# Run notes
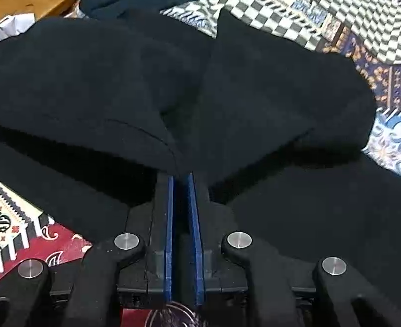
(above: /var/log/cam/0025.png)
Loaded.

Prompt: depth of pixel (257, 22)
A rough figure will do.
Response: Somewhere near 36 cm.

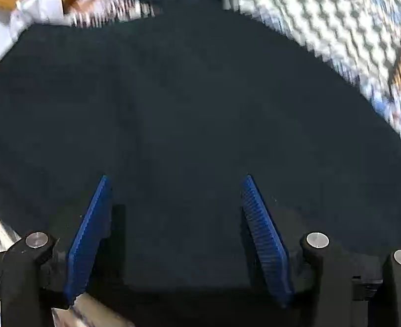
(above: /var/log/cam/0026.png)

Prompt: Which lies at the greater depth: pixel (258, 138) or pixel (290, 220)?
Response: I'd go with pixel (258, 138).

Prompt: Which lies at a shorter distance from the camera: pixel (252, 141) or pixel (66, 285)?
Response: It looks like pixel (66, 285) is nearer.

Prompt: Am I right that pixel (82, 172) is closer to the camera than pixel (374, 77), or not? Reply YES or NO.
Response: YES

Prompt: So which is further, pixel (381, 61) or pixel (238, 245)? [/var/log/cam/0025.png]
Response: That's pixel (381, 61).

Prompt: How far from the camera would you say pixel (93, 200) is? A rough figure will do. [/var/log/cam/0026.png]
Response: Estimated at 9 cm.

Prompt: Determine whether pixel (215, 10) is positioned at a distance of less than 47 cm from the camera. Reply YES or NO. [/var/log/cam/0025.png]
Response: YES

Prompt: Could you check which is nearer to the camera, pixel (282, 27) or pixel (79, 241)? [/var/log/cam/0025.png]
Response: That's pixel (79, 241).

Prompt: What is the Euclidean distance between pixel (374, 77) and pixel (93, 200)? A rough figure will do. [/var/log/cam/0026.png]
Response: Straight line: 28 cm.

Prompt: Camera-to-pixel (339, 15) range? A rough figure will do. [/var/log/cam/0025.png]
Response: The depth is 38 cm.

